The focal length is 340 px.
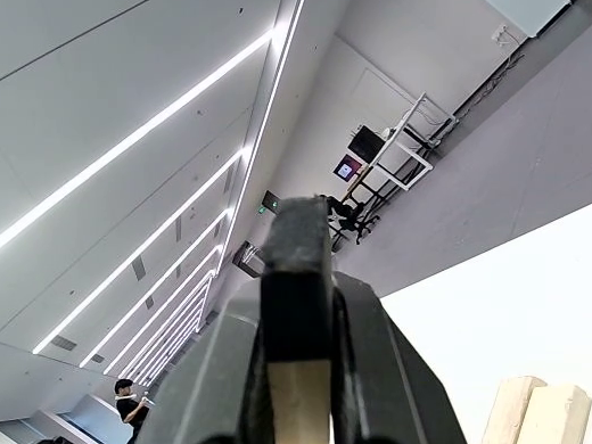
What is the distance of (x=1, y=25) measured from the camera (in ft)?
5.575

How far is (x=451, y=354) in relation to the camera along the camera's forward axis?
1.409 ft

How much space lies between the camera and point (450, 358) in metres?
0.426

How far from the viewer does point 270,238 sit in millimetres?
71

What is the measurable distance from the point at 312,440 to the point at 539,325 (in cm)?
36.7

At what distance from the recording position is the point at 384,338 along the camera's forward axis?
0.068 metres

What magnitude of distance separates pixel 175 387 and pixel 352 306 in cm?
3.9

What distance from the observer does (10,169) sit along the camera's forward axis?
2152mm

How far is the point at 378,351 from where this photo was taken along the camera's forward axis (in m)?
0.066

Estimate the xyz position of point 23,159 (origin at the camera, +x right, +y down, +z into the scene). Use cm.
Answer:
(-164.8, -36.8, 219.3)

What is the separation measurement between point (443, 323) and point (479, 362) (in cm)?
12.3

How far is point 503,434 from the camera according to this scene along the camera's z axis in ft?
0.879

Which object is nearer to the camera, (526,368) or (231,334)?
(231,334)

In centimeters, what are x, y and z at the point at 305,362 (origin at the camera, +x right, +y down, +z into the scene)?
(0.2, 2.7, 6.5)

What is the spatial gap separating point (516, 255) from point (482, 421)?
23.9cm

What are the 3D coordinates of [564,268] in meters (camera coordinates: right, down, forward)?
(0.292, 0.050, 0.365)

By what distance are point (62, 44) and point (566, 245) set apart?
245.9cm

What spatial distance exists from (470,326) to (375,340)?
17.39 inches

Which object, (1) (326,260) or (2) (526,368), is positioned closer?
(1) (326,260)

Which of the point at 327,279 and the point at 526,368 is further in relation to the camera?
the point at 526,368

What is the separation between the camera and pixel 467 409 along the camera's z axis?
1.117ft
